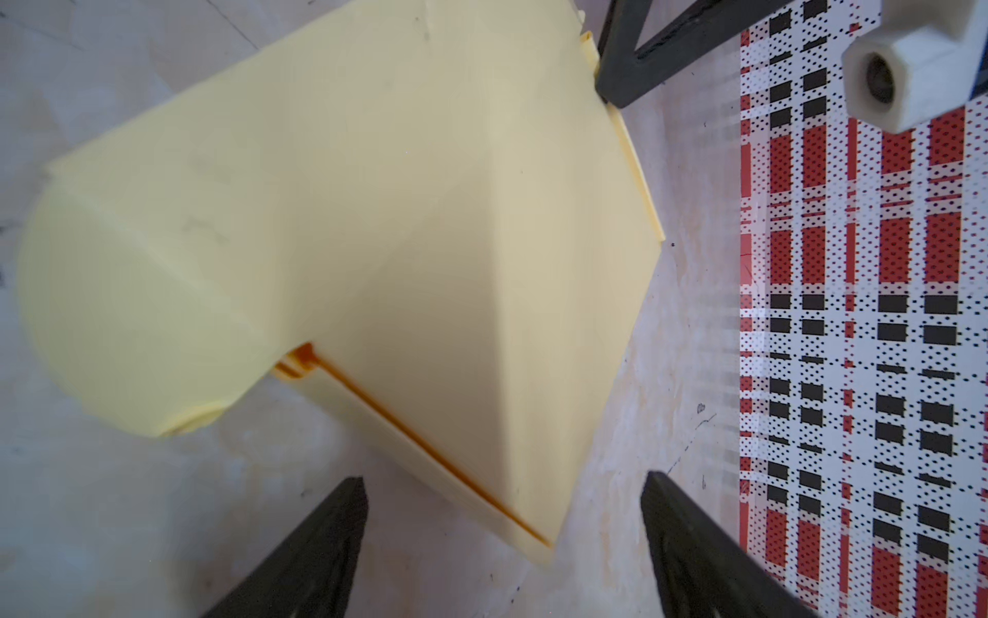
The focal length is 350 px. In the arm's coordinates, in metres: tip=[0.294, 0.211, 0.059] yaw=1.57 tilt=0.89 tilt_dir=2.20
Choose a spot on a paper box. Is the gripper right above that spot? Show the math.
Paper box: at (374, 215)
Spot straight below the gripper: (488, 494)
Error right in the image ≈ -0.033 m
Error up in the image ≈ 0.069 m
Image right, in the arm's axes = (cos(yaw), sin(yaw)) = (cos(1.57), sin(1.57)) = (0.001, 1.000)
Image up, in the arm's axes = (-sin(yaw), cos(yaw)) = (-1.000, 0.001)
Move = error right * image right + error up * image up = -0.033 * (0.001, 1.000) + 0.069 * (-1.000, 0.001) = (-0.069, -0.033) m
Goal = tip + move = (0.294, 0.211) + (-0.069, -0.033) = (0.225, 0.178) m
Length of the move = sqrt((-0.069)^2 + (-0.033)^2) = 0.076 m
Lined up (within 0.02 m)? 0.076 >= 0.02, so no
